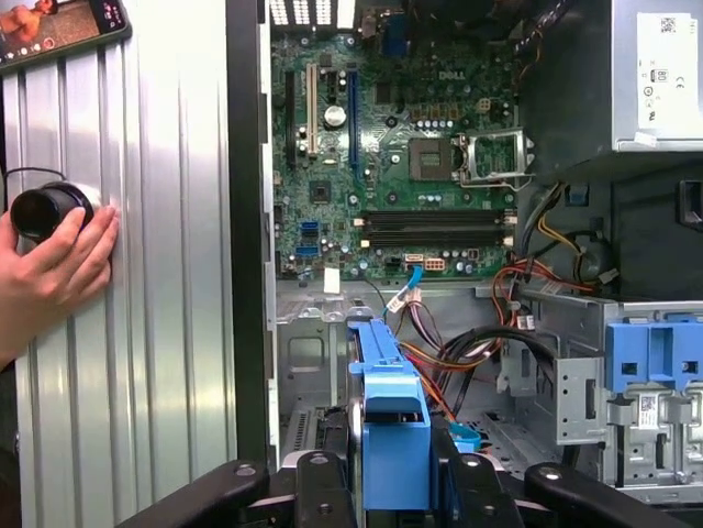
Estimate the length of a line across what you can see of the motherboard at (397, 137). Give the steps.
True size ~ 23.3 cm
Edges: (397, 37), (397, 277)
Size in pixels = 277 - 37 = 240 px
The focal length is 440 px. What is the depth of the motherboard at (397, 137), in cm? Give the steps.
Depth = focal length * true size / size in pixels = 440 * 23.3 / 240 = 42.7 cm
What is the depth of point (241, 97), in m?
0.271
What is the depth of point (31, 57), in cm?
42.4
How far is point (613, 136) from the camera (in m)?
0.297
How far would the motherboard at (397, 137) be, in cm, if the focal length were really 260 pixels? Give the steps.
Depth = focal length * true size / size in pixels = 260 * 23.3 / 240 = 25.2 cm
